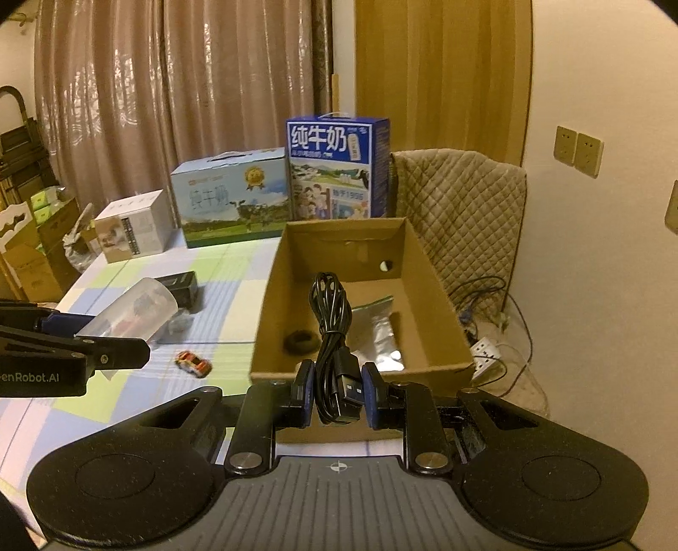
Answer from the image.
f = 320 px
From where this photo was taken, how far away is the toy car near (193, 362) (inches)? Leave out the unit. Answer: 17.3
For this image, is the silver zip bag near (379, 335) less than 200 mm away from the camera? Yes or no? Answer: No.
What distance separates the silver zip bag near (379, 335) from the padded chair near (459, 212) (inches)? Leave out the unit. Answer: 22.1
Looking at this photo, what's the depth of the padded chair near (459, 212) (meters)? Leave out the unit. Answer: 0.817
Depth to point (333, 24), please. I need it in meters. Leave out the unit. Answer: 1.094
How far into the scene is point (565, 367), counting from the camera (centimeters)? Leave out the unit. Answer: 67.1
